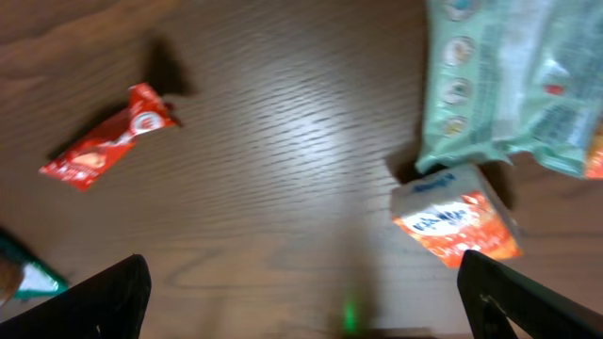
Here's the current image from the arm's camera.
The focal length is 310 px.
**If I wanted my jaws lined up with the small red packet seen at (95,153), how far would I slide sideways?**
0.142 metres to the left

**how far do I still have to push forward to be even with the small red packet seen at (95,153)**
~0.122 metres

